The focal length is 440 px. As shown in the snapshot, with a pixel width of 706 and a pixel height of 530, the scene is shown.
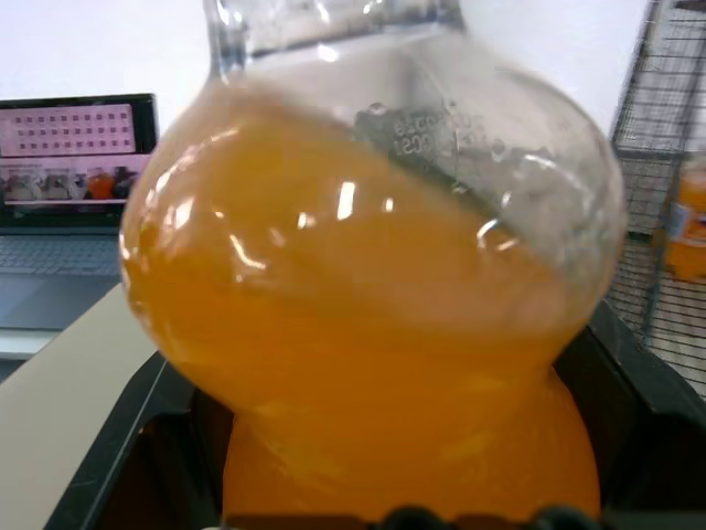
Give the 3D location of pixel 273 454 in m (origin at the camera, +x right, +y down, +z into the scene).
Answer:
(-0.012, 0.030, 0.068)

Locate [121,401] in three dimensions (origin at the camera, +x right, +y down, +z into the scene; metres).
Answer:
(-0.036, 0.021, 0.067)

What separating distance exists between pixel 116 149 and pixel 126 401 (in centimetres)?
79.7

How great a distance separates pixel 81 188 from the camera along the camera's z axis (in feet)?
2.508

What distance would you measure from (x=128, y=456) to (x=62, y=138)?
2.838 feet

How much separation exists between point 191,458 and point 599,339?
62mm

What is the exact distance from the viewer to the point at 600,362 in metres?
0.063

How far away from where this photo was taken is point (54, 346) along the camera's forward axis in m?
0.330

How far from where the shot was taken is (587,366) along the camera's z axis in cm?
6.6

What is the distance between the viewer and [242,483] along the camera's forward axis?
0.222ft

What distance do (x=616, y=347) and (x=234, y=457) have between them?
0.199 ft

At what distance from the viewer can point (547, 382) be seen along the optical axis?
71 mm

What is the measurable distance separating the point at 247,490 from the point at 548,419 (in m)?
0.049

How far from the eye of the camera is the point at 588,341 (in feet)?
0.215

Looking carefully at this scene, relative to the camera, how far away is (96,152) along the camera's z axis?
74.0 cm

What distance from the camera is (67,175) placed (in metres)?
0.760

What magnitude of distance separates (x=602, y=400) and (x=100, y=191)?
33.89 inches

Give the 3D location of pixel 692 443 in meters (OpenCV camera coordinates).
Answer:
(0.044, 0.023, 0.055)
